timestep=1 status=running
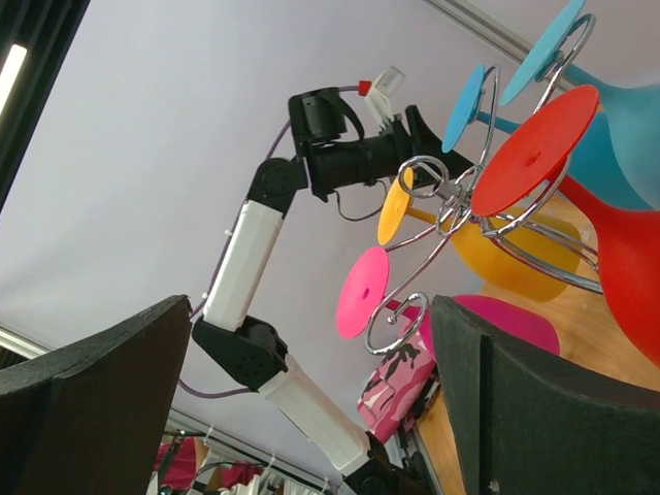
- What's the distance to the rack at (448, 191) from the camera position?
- 0.305 meters
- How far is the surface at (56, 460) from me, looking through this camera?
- 0.075 meters
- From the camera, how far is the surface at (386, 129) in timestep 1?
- 0.592 meters
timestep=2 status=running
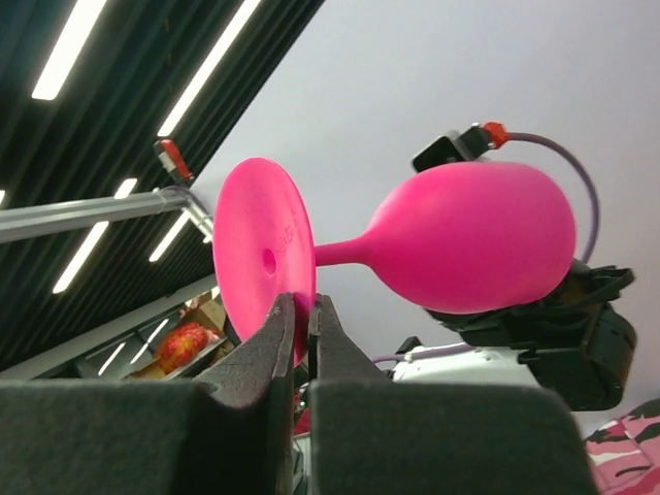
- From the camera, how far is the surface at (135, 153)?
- 2.656 meters
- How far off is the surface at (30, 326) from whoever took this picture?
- 3.444 meters
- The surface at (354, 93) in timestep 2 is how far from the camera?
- 0.777 meters
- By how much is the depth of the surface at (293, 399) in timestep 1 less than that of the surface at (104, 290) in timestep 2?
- 3.336 meters
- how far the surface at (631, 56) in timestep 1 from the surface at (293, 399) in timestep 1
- 0.747 meters
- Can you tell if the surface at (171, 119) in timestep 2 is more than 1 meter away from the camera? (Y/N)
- Y
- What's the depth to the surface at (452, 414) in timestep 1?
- 0.123 meters
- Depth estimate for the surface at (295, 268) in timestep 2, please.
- 0.150 meters
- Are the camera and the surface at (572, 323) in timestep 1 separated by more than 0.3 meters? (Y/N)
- Y
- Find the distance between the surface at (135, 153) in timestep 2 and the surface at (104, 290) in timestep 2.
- 1.839 meters
